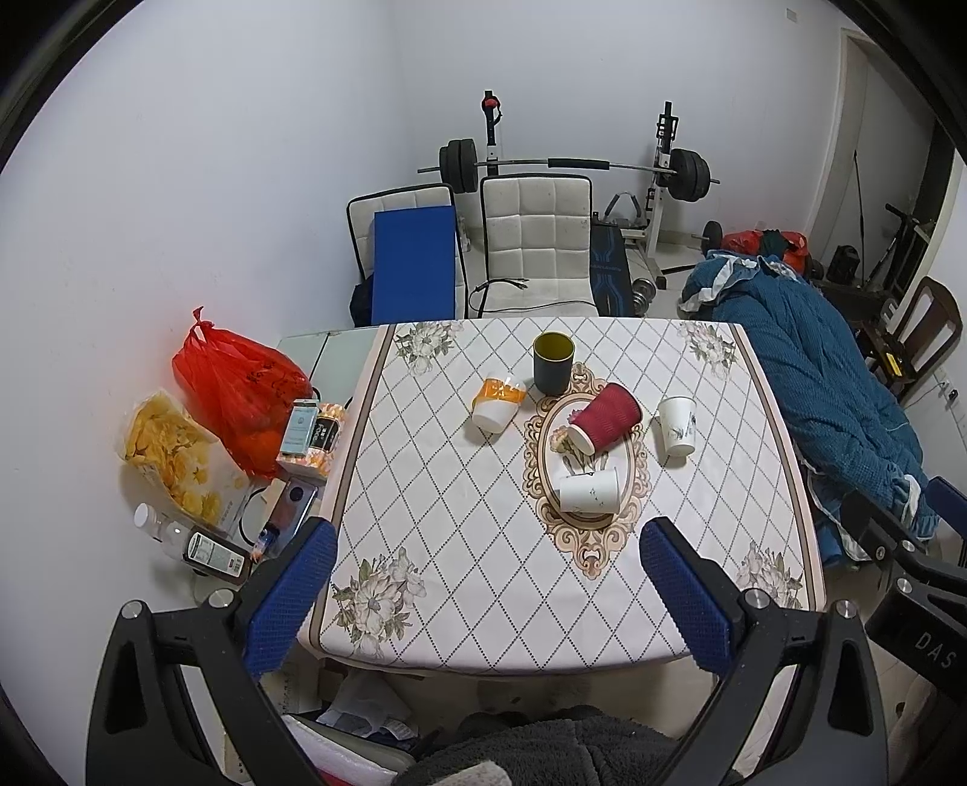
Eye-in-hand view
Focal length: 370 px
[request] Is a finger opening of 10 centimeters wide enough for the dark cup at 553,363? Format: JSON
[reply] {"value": true}
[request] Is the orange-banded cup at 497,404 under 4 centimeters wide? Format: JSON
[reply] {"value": false}
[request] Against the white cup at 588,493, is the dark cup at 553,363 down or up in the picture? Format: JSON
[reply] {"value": "up"}
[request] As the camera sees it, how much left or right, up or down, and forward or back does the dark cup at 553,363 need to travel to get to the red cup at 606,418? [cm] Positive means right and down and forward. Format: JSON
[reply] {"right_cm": 8.1, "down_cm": 9.0, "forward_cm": -3.0}
